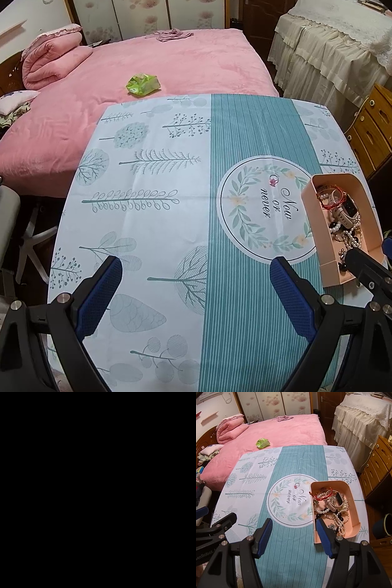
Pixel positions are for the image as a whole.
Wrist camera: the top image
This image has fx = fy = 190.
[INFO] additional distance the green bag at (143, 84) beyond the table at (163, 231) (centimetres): 37.4
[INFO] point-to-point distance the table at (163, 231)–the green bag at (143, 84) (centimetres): 65.3
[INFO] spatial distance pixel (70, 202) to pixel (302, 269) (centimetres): 43.9
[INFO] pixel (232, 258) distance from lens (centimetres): 26.5
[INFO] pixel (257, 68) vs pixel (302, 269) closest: pixel (302, 269)
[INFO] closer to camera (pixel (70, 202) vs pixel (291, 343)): pixel (291, 343)
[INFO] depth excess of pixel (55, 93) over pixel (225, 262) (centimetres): 67.6
